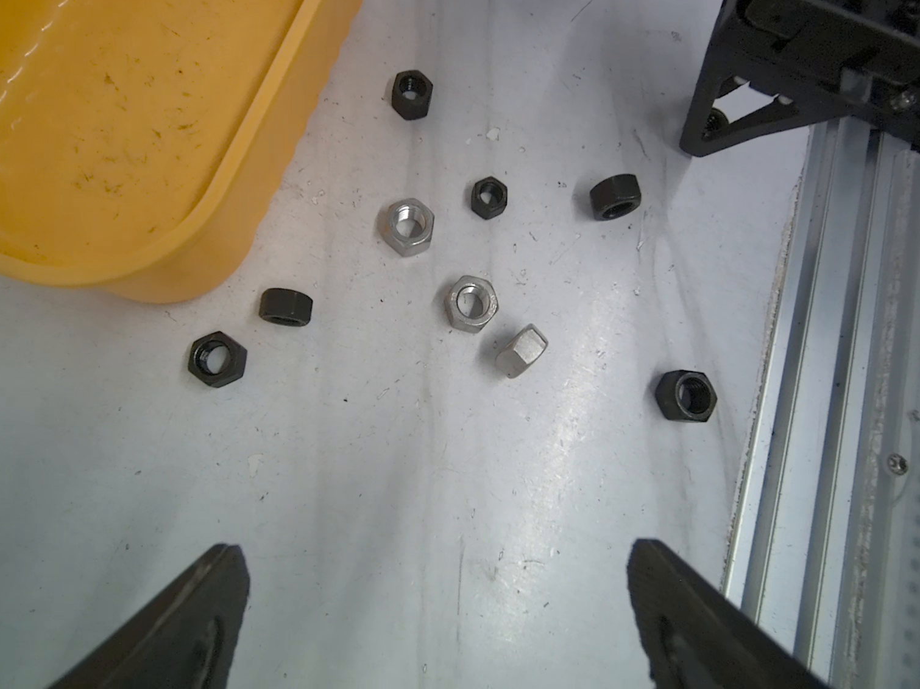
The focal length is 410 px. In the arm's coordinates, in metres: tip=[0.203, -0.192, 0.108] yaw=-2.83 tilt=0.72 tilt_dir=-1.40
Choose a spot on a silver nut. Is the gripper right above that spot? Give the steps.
Silver nut: pixel (472, 302)
Going straight down, the gripper lands at: (395, 495)
Offset right in the picture ≈ 0.038 m
Offset up in the picture ≈ 0.086 m
Picture right, in the arm's axes = (cos(yaw), sin(yaw)) = (cos(-2.83), sin(-2.83)) = (-0.952, -0.307)
Picture up, in the arm's axes = (-sin(yaw), cos(yaw)) = (0.307, -0.952)
Move = offset right × picture right + offset up × picture up = 0.038 × (-0.952, -0.307) + 0.086 × (0.307, -0.952) = (-0.010, -0.094) m
Target = tip + move = (0.203, -0.192) + (-0.010, -0.094) = (0.193, -0.286) m
Length of the move = √((-0.010)² + (-0.094)²) = 0.095 m
Lined up (within 0.02 m)? 0.095 ≥ 0.02, so no
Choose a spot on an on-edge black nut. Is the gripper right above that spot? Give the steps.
On-edge black nut: pixel (687, 398)
Going straight down, the gripper lands at: (395, 495)
Offset right in the picture ≈ 0.150 m
Offset up in the picture ≈ 0.041 m
Picture right, in the arm's axes = (cos(yaw), sin(yaw)) = (cos(-2.83), sin(-2.83)) = (-0.952, -0.307)
Picture up, in the arm's axes = (-sin(yaw), cos(yaw)) = (0.307, -0.952)
Move = offset right × picture right + offset up × picture up = 0.150 × (-0.952, -0.307) + 0.041 × (0.307, -0.952) = (-0.130, -0.085) m
Target = tip + move = (0.203, -0.192) + (-0.130, -0.085) = (0.073, -0.277) m
Length of the move = √((-0.130)² + (-0.085)²) = 0.155 m
Lined up (within 0.02 m)? 0.155 ≥ 0.02, so no
